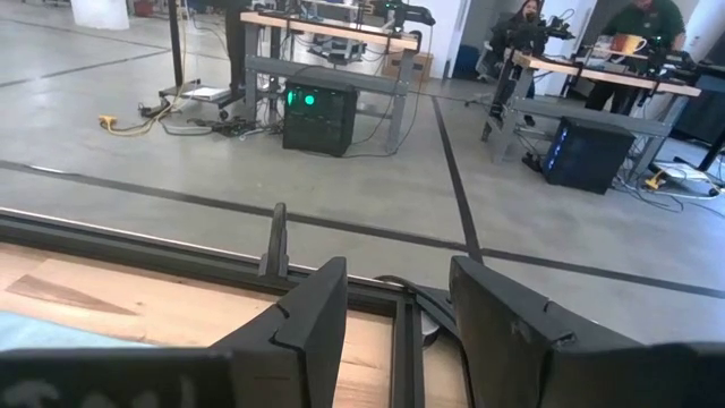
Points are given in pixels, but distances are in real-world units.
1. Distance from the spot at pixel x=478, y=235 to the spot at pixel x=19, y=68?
4.055 metres.
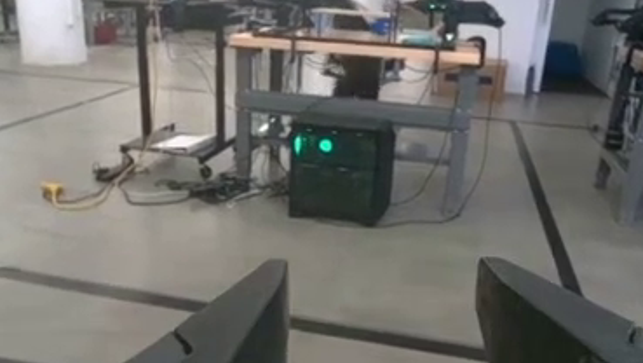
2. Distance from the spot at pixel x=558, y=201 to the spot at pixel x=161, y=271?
2.195 metres.
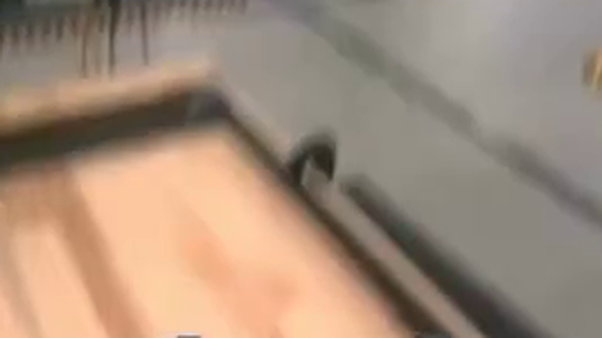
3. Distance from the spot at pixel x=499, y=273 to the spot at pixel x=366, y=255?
1.400 metres.
